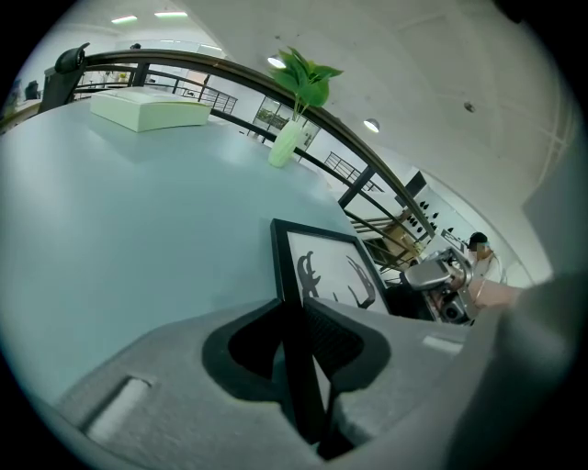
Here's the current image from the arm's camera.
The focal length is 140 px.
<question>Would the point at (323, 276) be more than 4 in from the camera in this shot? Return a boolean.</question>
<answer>True</answer>
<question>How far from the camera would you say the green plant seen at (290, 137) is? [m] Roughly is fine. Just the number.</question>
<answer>0.31</answer>
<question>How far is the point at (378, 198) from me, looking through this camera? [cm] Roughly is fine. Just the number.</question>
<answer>268</answer>
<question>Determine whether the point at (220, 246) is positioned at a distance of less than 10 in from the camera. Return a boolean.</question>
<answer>True</answer>
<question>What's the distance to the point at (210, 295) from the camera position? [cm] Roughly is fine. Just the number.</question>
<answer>9</answer>
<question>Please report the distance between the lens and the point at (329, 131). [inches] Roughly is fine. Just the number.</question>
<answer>23</answer>
